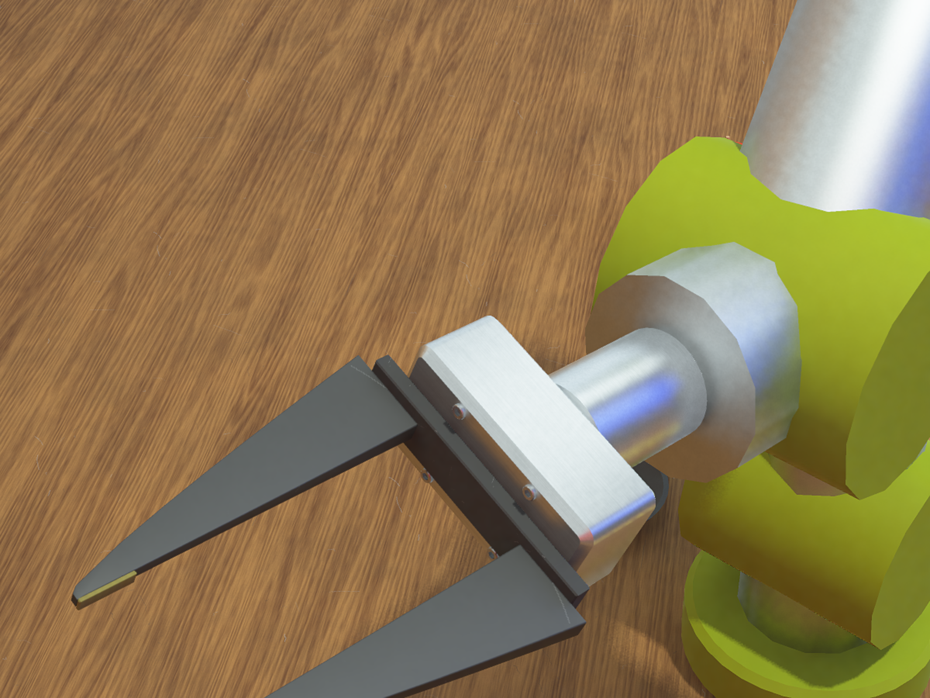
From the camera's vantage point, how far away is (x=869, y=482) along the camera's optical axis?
58.9 centimetres

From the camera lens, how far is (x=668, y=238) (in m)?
0.587

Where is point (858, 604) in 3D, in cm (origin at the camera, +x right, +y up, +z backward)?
(18.1, -11.7, -76.1)

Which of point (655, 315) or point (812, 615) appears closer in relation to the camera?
point (655, 315)

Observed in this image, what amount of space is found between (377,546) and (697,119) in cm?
51.6

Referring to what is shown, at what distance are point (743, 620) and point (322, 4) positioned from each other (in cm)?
80.8

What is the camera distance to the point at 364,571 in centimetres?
92.6

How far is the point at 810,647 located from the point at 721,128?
56.3cm

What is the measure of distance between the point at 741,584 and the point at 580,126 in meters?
0.536

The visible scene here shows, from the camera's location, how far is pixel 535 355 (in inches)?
42.21

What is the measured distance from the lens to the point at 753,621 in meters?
0.841

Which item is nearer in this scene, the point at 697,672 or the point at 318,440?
the point at 318,440

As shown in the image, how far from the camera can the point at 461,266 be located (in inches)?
45.31

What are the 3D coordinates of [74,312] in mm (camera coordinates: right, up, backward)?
(-264, 25, -1118)

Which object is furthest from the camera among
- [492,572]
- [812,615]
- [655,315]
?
[812,615]

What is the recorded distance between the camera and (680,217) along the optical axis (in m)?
0.587

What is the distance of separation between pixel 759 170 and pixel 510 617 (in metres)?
0.203

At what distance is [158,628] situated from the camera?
0.895 m

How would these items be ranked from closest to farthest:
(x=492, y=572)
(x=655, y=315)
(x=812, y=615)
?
(x=492, y=572) → (x=655, y=315) → (x=812, y=615)

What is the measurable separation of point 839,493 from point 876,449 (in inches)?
7.39

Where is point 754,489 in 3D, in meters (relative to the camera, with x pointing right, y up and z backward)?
(0.137, -0.067, -0.785)

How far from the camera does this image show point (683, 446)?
575 millimetres
